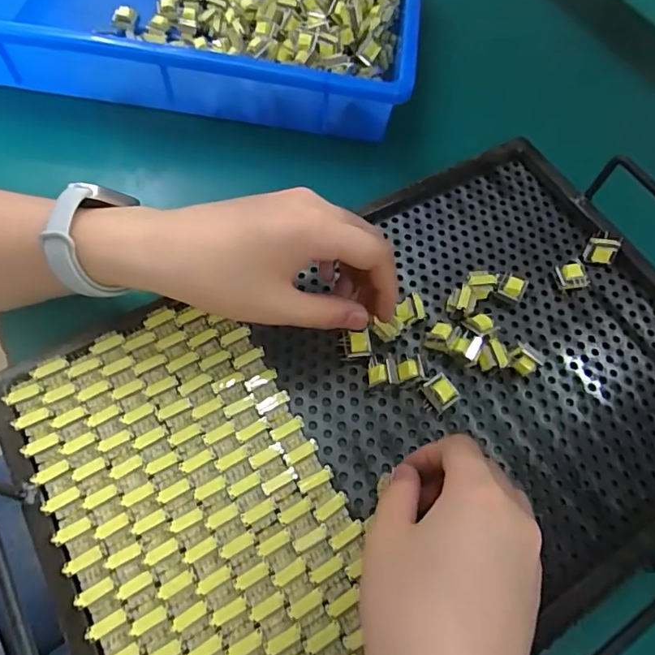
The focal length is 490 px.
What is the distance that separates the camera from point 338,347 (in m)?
0.328

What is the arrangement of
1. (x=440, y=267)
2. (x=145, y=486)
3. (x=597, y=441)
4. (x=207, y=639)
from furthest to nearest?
(x=440, y=267), (x=597, y=441), (x=145, y=486), (x=207, y=639)

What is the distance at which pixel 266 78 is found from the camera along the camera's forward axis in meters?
0.352

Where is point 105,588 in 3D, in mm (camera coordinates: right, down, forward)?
(-110, 130, 247)

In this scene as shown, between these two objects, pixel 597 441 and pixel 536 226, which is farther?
pixel 536 226

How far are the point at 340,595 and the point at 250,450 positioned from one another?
0.088 metres

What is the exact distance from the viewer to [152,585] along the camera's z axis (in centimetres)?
24.9

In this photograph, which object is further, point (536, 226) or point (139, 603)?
point (536, 226)

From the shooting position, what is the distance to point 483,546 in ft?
0.653

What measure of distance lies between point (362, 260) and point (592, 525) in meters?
0.205

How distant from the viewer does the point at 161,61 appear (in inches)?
13.85

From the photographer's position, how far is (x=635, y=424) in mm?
318

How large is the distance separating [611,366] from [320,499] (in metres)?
0.216

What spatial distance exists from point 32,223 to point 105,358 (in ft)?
0.281

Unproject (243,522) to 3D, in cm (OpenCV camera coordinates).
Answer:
(-4.5, 10.4, 26.6)

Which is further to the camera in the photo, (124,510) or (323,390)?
(323,390)

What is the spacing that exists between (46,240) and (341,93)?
0.731ft

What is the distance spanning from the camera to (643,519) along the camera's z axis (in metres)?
0.292

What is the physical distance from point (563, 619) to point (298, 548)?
14.2cm

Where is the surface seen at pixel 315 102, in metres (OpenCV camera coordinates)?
(-0.009, -0.169, 0.369)

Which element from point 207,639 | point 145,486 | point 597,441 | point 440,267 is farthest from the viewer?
point 440,267

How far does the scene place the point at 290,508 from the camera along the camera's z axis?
10.61 inches

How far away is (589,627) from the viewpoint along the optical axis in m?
0.251
